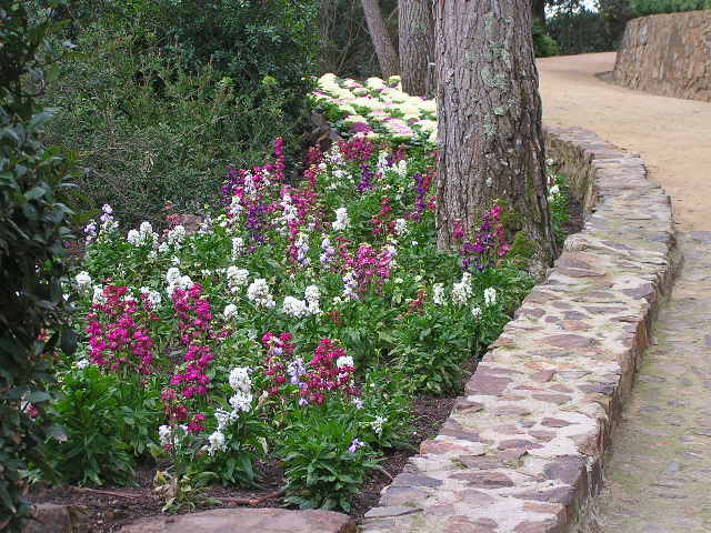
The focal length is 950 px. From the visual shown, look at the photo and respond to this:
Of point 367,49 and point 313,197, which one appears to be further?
point 367,49

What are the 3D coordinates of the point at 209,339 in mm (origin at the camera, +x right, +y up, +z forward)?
(-689, -343, 4465)

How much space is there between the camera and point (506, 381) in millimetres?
4238

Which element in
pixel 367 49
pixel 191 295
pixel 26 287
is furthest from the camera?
pixel 367 49

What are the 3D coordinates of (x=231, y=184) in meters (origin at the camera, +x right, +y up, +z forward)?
(-0.96, 0.63, 7.35)

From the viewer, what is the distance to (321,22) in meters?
21.2

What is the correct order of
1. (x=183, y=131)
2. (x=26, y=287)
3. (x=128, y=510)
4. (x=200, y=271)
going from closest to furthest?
(x=26, y=287), (x=128, y=510), (x=200, y=271), (x=183, y=131)

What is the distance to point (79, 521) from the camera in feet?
9.78

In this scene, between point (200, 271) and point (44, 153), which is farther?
point (200, 271)

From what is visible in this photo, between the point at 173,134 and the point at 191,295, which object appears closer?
the point at 191,295

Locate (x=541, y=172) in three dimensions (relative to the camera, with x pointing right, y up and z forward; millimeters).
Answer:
(1213, 612, 6168)

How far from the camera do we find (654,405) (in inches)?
183

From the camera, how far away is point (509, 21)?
596cm

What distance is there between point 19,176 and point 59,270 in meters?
0.30

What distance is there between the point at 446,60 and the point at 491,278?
152cm

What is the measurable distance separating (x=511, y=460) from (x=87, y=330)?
2.01 metres

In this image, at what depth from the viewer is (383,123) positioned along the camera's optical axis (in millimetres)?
10305

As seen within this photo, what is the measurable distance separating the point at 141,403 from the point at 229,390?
35 cm

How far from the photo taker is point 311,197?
22.8ft

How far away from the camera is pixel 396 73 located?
17.0 meters

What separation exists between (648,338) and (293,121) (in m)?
5.86

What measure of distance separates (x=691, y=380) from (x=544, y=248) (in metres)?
1.56

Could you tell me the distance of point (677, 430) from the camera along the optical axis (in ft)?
14.3
